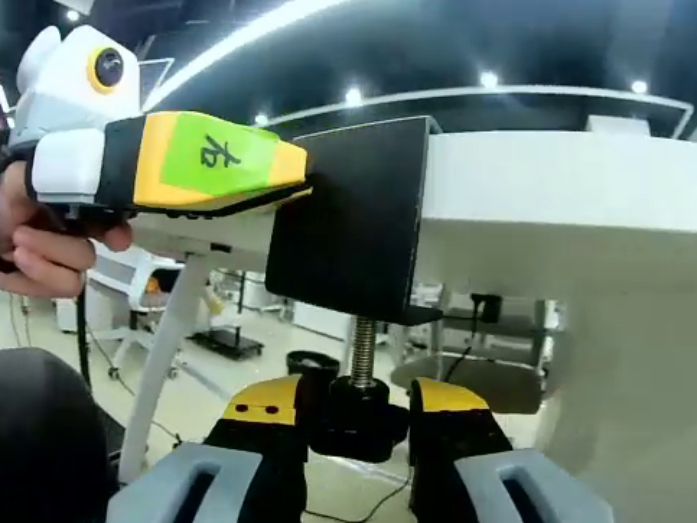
> Between pixel (166, 201) and pixel (515, 100), how much farther out is the latter, in m? No need to be exact. Leave out the unit.
2.6
> pixel (273, 77) further than 6.8 meters from cam
Write 1 for yes and 0 for no.
0
> Is the clamp knob at pixel (357, 408) located more distant from the camera compared to pixel (195, 22)? Write 1 for yes and 0 for no.
0
> Which one is closer to the lens, pixel (257, 335) or pixel (329, 333), in this image?
pixel (257, 335)
> how far is pixel (257, 335) from the clamp knob at pixel (357, 408) in real life
Answer in m. No need to be exact. Leave out the unit.
2.7
> What distance separates pixel (508, 18) from the camera, in m? No need to be exact. Leave out the unit.
1.7
